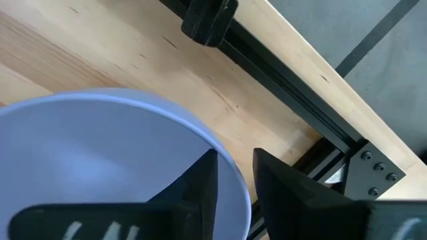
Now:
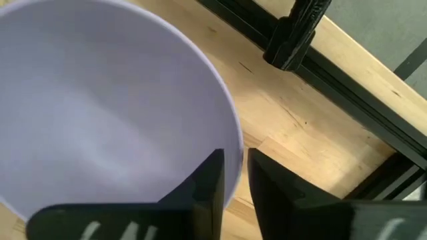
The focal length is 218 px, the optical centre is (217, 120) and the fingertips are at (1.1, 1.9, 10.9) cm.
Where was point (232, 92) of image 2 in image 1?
[155, 70]
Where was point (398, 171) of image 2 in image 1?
[323, 154]
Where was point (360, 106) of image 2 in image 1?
[289, 90]
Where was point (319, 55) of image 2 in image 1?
[245, 32]
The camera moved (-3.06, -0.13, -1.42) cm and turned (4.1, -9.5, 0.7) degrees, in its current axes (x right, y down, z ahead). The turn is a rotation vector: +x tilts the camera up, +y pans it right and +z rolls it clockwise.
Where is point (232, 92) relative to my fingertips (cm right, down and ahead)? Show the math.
Match in image 1: (155, 70)
Lens distortion: small
Without the rotation = (155, 70) rotated by (-4.1, 9.5, -0.7) degrees = (193, 88)
Disparity in x = 193 − 232 = -39 px
Pixels from centre = 193 − 217 = -24 px
Depth = (focal length × move right − pixels from centre × move ahead) / disparity = (218 × (-3.06) − (-24) × (-1.42)) / (-39) = (-667.08 − 34.08) / (-39) = -701.16 / (-39) = 18.0 cm
Right of the camera = (x − centre x) × depth / focal length = (232 − 217) × 18.0 / 218 = 1.2 cm
Down from the camera = (y − centre y) × depth / focal length = (92 − 120) × 18.0 / 218 = -2.3 cm
From the fingertips = (right, down, depth) − fingertips = (1.2, -2.3, 18.0) − (1.1, 1.9, 10.9) = (0.1, -4.2, 7.1) cm
Would the fingertips close on that exact spot? no
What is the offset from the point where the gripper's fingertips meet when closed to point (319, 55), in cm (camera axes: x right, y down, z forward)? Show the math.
Match in image 1: (245, 32)
Lens distortion: small
Without the rotation = (245, 32) rotated by (-4.1, 9.5, -0.7) degrees = (281, 46)
Disparity in x = 281 − 319 = -38 px
Pixels from centre = 281 − 217 = 64 px
Depth = (focal length × move right − pixels from centre × move ahead) / disparity = (218 × (-3.06) − 64 × (-1.42)) / (-38) = (-667.08 − (-90.88)) / (-38) = -576.2 / (-38) = 15.2 cm
Right of the camera = (x − centre x) × depth / focal length = (319 − 217) × 15.2 / 218 = 7.1 cm
Down from the camera = (y − centre y) × depth / focal length = (55 − 120) × 15.2 / 218 = -4.5 cm
From the fingertips = (right, down, depth) − fingertips = (7.1, -4.5, 15.2) − (1.1, 1.9, 10.9) = (6.0, -6.4, 4.3) cm
Would the fingertips close on that exact spot? no
